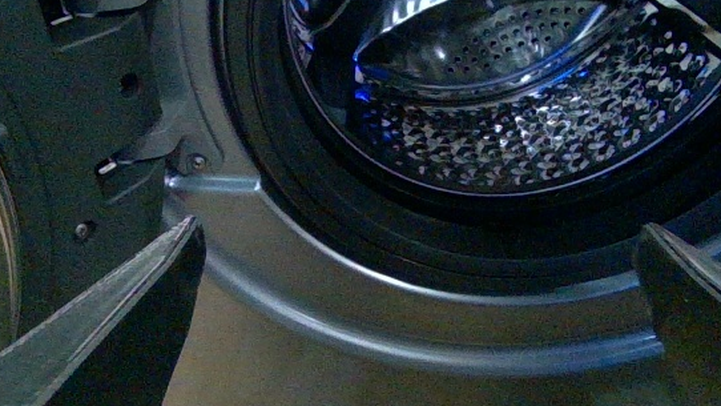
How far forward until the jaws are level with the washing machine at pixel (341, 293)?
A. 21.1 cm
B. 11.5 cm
A. 21.1 cm
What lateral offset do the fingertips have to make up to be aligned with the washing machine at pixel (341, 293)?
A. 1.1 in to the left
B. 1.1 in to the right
A. 1.1 in to the left
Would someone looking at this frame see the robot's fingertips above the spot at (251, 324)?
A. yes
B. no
A. yes
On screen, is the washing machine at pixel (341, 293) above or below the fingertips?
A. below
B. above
A. below
